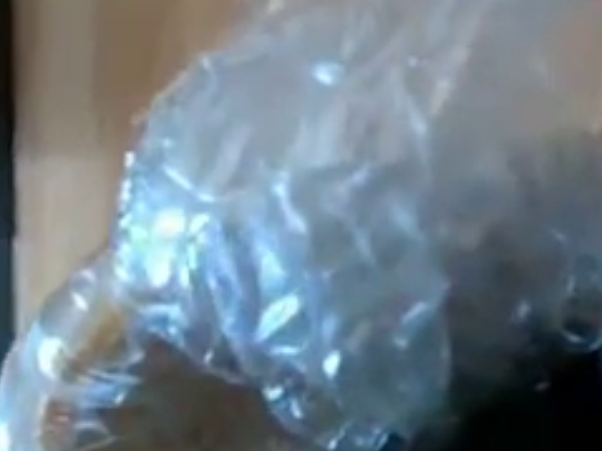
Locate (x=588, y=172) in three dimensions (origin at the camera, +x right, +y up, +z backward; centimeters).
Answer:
(3.0, 0.5, -8.2)

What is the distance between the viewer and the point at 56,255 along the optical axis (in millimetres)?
174

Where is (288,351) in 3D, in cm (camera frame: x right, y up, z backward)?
(-0.1, -1.4, -9.1)

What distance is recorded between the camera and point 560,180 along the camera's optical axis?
0.271 ft

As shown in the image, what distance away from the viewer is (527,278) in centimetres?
8.4

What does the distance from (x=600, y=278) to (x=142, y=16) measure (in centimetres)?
10.3

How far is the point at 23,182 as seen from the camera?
0.569 ft

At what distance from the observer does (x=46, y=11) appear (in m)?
0.16

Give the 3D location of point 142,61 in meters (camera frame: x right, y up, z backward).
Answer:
(-0.028, 0.030, -0.157)

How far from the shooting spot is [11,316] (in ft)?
0.60

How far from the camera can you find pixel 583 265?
8.3cm

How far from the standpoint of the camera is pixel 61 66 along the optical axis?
0.16 meters

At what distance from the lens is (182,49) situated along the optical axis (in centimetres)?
15.3
